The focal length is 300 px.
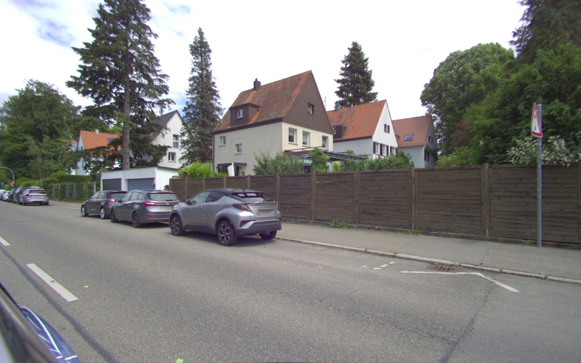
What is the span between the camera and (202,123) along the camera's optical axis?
34650 millimetres

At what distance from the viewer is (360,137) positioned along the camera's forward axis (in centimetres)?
3477

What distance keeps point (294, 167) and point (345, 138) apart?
67.3 feet

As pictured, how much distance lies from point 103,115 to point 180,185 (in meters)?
23.1

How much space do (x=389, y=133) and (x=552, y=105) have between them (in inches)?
1223

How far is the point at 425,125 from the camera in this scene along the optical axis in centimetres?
4595

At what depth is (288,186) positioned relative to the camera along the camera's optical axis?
1244 centimetres

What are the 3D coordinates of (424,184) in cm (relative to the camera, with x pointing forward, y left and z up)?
(891, -407, -12)

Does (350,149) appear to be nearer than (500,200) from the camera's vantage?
No

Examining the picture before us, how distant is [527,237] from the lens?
23.8 ft

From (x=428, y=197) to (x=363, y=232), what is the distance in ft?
7.03

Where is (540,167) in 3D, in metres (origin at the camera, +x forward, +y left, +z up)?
(7.16, -6.04, 0.30)

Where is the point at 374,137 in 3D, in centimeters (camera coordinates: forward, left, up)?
(3426, -1000, 470)

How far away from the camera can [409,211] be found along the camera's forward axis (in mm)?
9173

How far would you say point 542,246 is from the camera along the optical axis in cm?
689

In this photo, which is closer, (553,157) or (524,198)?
(553,157)

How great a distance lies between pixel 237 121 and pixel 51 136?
63788 mm

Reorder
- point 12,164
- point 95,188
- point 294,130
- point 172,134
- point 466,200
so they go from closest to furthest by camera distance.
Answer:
point 466,200 < point 294,130 < point 95,188 < point 172,134 < point 12,164

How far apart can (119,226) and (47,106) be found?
3002 inches

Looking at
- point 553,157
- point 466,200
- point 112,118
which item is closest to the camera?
point 553,157

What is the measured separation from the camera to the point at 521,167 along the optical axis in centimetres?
740

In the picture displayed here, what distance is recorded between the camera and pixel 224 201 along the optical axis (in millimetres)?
8305

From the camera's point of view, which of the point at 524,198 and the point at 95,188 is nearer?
the point at 524,198
